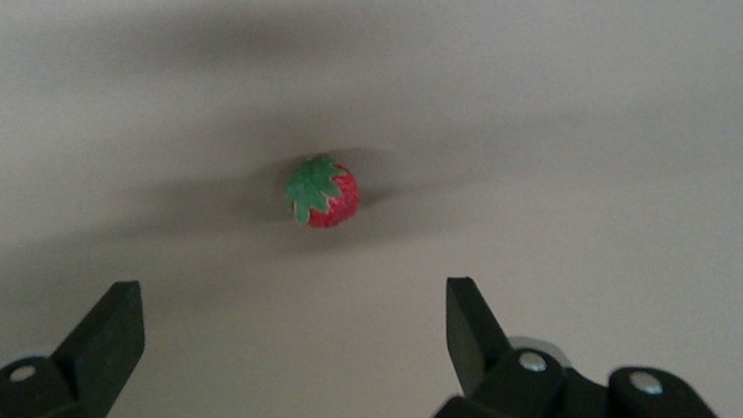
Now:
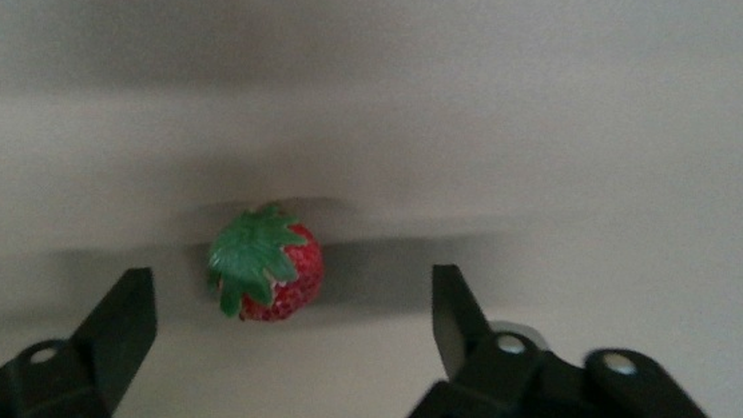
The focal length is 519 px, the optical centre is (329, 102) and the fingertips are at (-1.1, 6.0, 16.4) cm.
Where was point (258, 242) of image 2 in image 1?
[316, 176]
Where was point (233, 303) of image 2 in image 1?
[303, 214]
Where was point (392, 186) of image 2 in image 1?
[417, 139]
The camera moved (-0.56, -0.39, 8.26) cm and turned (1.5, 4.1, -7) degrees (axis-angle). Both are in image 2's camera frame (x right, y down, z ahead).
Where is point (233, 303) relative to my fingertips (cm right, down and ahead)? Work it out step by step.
Same point in image 1: (303, 214)
Lens distortion: small
With the camera's turn undone = (303, 214) rotated by (-1.5, -4.1, 7) degrees = (251, 223)
Disparity in y = 223 - 303 = -80 px
Pixels from centre = 223 - 102 = 121 px
Depth = (focal length * move down - pixels from centre * move ahead) / disparity = (519 * (-0.39) - 121 * 8.26) / (-80) = (-202.41 - 999.46) / (-80) = -1201.87 / (-80) = 15.0 cm
Right of the camera = (x - centre x) * depth / focal length = (233 - 329) * 15.0 / 519 = -2.8 cm
Down from the camera = (y - centre y) * depth / focal length = (303 - 102) * 15.0 / 519 = 5.8 cm
Offset = (right, down, depth) - fingertips = (-2.8, 5.8, 15.0) - (-1.1, 6.0, 16.4) = (-1.7, -0.2, -1.4) cm
Between the fingers? yes
